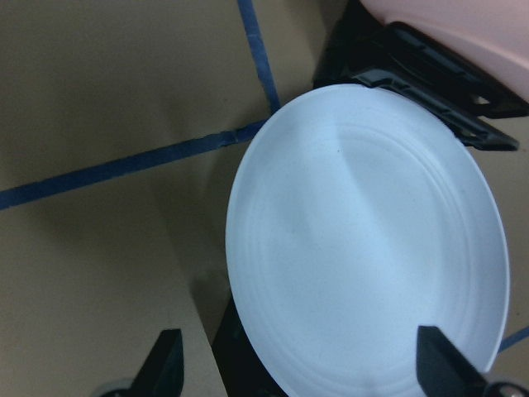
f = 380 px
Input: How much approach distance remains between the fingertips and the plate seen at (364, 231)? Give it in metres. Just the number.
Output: 0.09
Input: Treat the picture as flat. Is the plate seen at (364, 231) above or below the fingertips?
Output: above
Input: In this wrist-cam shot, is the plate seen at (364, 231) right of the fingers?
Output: yes
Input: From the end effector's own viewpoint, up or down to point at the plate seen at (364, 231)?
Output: up
